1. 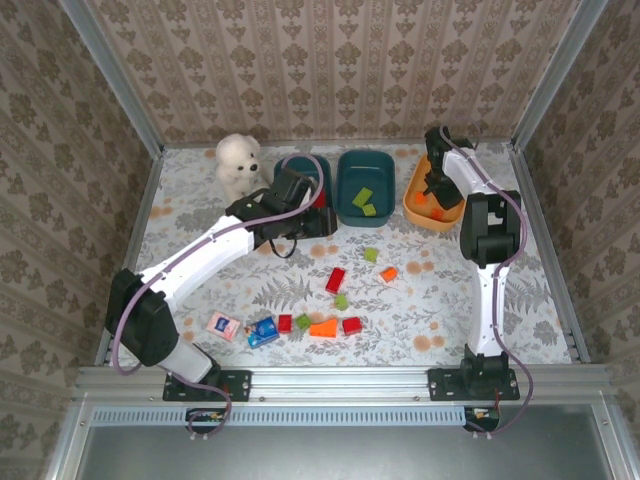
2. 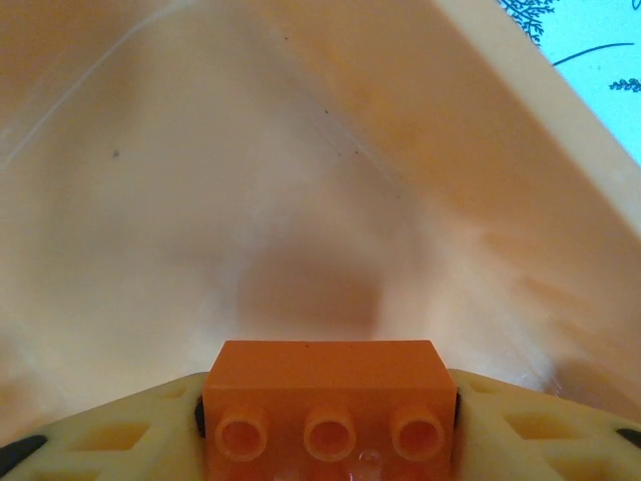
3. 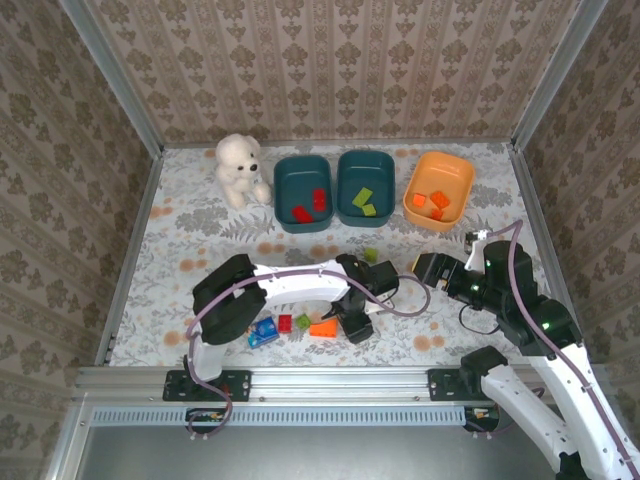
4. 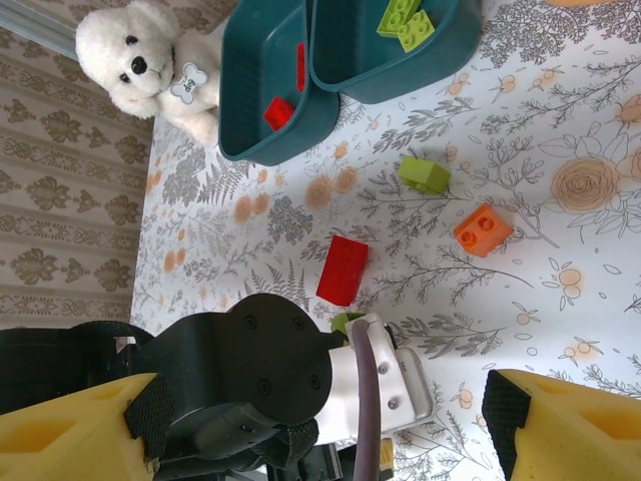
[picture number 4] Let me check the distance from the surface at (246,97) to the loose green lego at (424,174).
Somewhere around 32.7 cm.
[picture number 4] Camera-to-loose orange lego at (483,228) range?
Estimated at 28.2 cm.
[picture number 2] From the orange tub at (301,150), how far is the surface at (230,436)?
Around 7.5 cm.
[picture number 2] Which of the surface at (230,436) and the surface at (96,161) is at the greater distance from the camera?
The more distant is the surface at (96,161).
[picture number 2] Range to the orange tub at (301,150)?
The camera is 11.2 cm from the orange tub at (301,150).
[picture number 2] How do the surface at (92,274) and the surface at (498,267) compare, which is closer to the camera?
It looks like the surface at (498,267) is nearer.
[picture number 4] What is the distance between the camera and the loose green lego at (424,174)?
32.1 cm, roughly.
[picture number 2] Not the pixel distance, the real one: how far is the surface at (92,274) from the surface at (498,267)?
That's roughly 12.2 cm.
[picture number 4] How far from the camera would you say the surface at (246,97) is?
54.4 cm or so.
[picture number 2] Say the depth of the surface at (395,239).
Roughly 11.3 cm.
